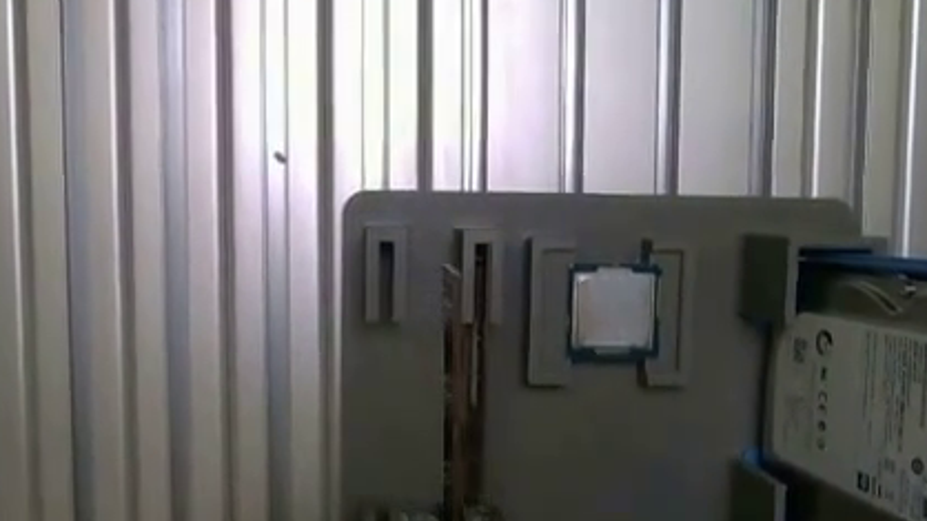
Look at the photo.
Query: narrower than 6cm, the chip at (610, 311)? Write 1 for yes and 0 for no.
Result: 1
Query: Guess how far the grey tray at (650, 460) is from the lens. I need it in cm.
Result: Approximately 35.5cm
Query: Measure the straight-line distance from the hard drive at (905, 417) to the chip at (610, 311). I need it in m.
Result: Approximately 0.107m
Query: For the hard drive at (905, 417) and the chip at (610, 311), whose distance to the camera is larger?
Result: The chip
